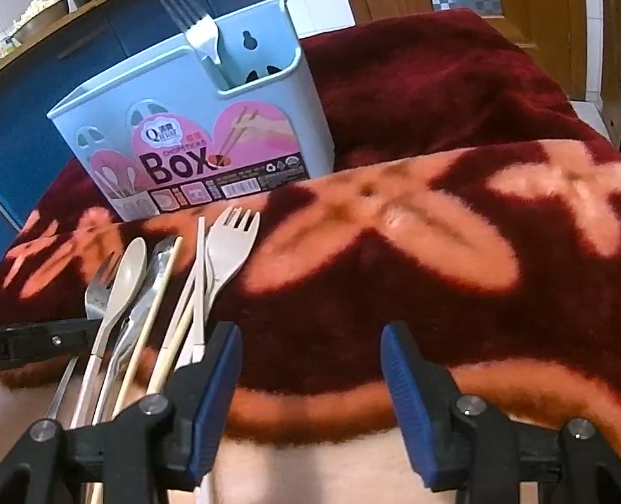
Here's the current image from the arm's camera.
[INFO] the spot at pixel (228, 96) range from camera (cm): 20.8
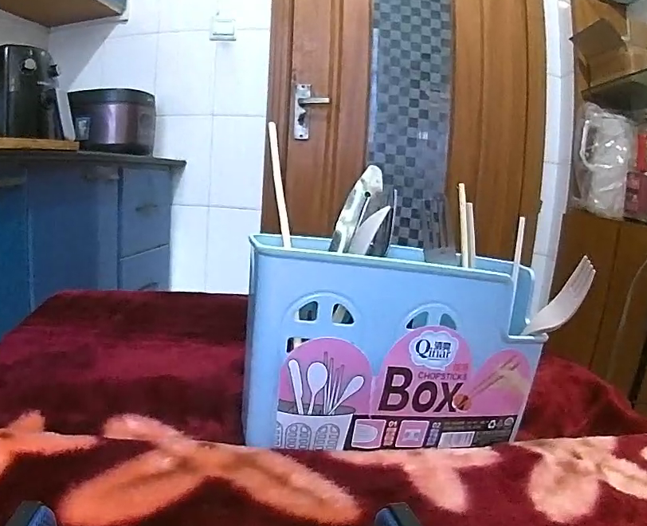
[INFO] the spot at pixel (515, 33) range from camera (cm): 139.7
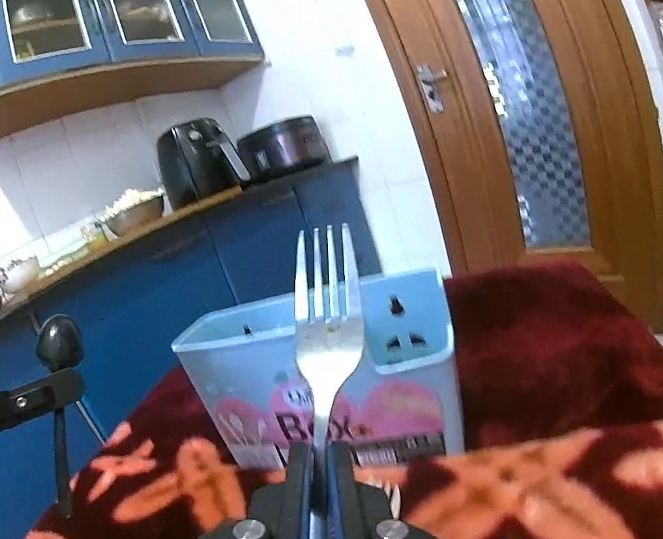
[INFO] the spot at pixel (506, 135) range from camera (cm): 122.1
